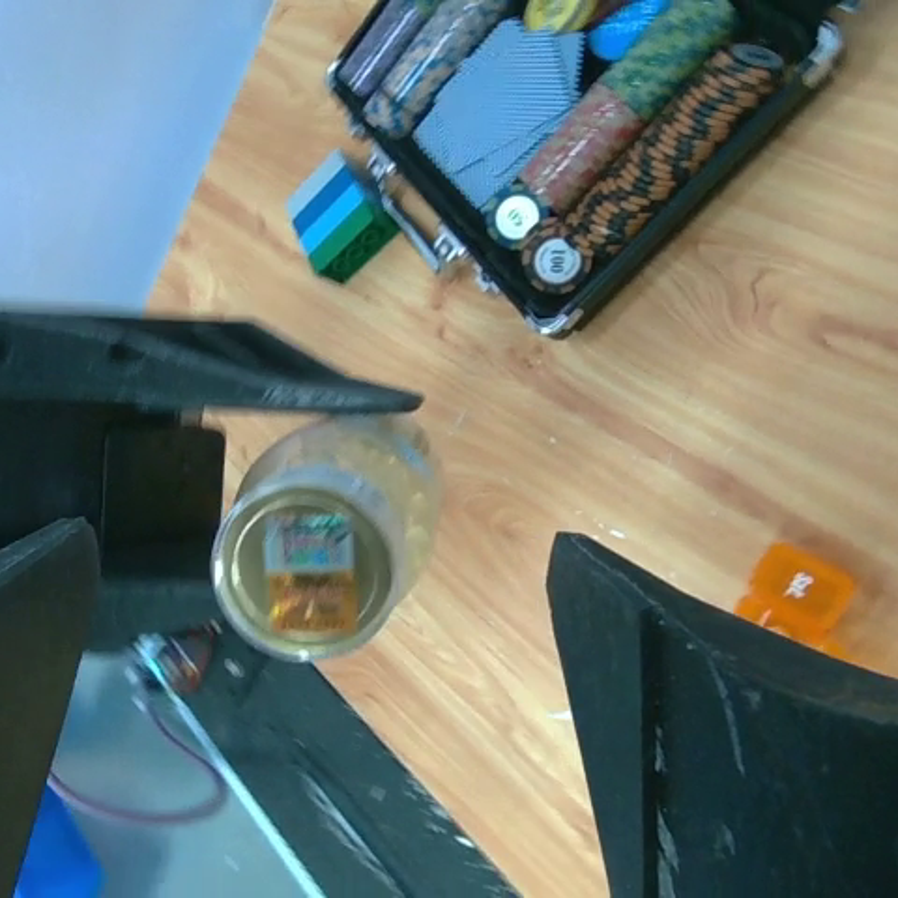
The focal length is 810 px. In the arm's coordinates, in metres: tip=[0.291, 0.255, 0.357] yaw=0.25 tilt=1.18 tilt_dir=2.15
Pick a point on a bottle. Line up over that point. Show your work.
Bottle: pixel (328, 524)
Going straight down, the gripper lands at: (377, 545)
Gap right in the image ≈ -0.008 m
Gap up in the image ≈ 0.005 m
Image right, in the arm's axes = (cos(yaw), sin(yaw)) = (cos(0.25), sin(0.25)) = (0.969, 0.247)
Image up, in the arm's axes = (-sin(yaw), cos(yaw)) = (-0.247, 0.969)
Move = gap right × image right + gap up × image up = -0.008 × (0.969, 0.247) + 0.005 × (-0.247, 0.969) = (-0.009, 0.003) m
Target = tip + move = (0.291, 0.255) + (-0.009, 0.003) = (0.282, 0.258) m
Distance to move = √((-0.009)² + 0.003²) = 0.009 m
Lined up to begin with (within 0.02 m)? 0.009 < 0.02, so yes
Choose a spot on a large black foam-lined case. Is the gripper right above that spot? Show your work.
Large black foam-lined case: pixel (461, 247)
Going straight down, the gripper lands at: (377, 545)
Gap right in the image ≈ -0.149 m (measured in the arm's xy plane; from this camera angle, the point appears right of the landing spot)
Gap up in the image ≈ 0.209 m
Image right, in the arm's axes = (cos(yaw), sin(yaw)) = (cos(0.25), sin(0.25)) = (0.969, 0.247)
Image up, in the arm's axes = (-sin(yaw), cos(yaw)) = (-0.247, 0.969)
Move = gap right × image right + gap up × image up = -0.149 × (0.969, 0.247) + 0.209 × (-0.247, 0.969) = (-0.196, 0.166) m
Target = tip + move = (0.291, 0.255) + (-0.196, 0.166) = (0.095, 0.421) m
Distance to move = √((-0.196)² + 0.166²) = 0.257 m
Lined up (within 0.02 m)? 0.257 ≥ 0.02, so no
